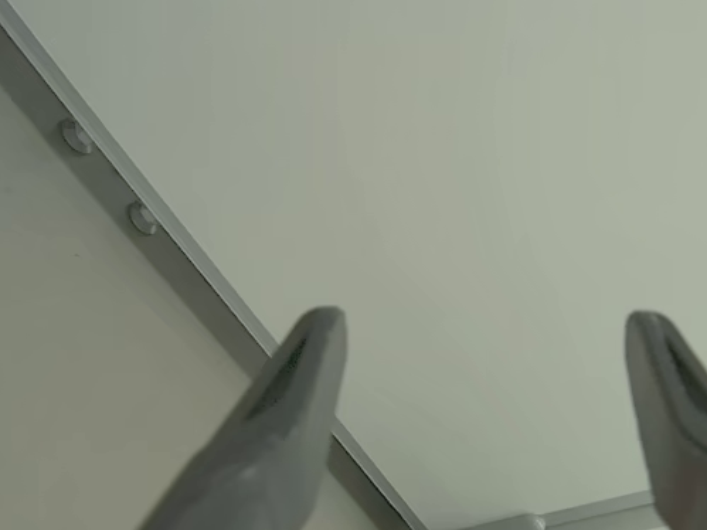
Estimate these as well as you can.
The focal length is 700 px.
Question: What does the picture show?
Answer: Two grey gripper fingers are in front of a plain pale surface crossed by a diagonal grey metal strip.

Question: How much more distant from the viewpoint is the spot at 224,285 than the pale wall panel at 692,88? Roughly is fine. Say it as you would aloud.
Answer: Nine inches.

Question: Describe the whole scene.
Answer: Large, plain pale surfaces fill most of the view, divided by a grey strip running diagonally from the upper left to the bottom. Two small rounded grey pieces sit along the strip, and part of another grey edge shows at the lower right. Two blurry grey gripper fingers reach up from the bottom, with nothing held between them.

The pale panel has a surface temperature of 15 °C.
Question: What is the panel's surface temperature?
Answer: The panel's surface temperature is 15 °C.

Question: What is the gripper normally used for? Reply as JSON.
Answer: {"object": "gripper", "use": "grasping and holding objects"}

